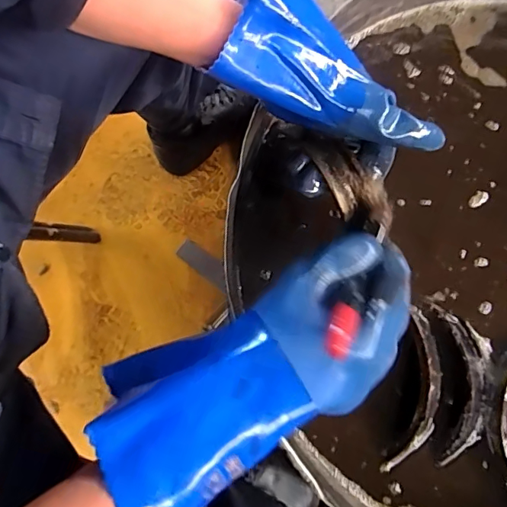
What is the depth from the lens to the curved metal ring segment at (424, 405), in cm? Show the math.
Edge pixels: (420, 308), (387, 473)
Physical size parallel to the image plane ≈ 15.1 cm
Size in pixels = sqrt((420 - 387)^2 + (473 - 308)^2) = 168 px
Focal length ≈ 460 px
Distance from the camera = focal length * physical size / size in pixels = 460 * 15.1 / 168 = 41.3 cm
